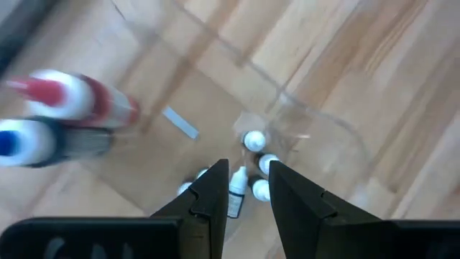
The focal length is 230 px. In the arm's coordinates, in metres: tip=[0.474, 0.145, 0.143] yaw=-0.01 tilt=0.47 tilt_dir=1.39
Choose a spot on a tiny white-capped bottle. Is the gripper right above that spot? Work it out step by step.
Tiny white-capped bottle: at (254, 141)
Where the gripper would land: (231, 164)
Offset right in the image ≈ 0.016 m
Offset up in the image ≈ 0.020 m
Image right, in the arm's axes = (cos(yaw), sin(yaw)) = (cos(-0.01), sin(-0.01)) = (1.000, -0.010)
Image up, in the arm's axes = (-sin(yaw), cos(yaw)) = (0.010, 1.000)
Move = offset right * image right + offset up * image up = 0.016 * (1.000, -0.010) + 0.020 * (0.010, 1.000) = (0.016, 0.020) m
New position = tip + move = (0.474, 0.145) + (0.016, 0.020) = (0.490, 0.165) m
Distance to move = sqrt(0.016^2 + 0.020^2) = 0.026 m
Lined up (within 0.02 m)? 0.026 >= 0.02, so no
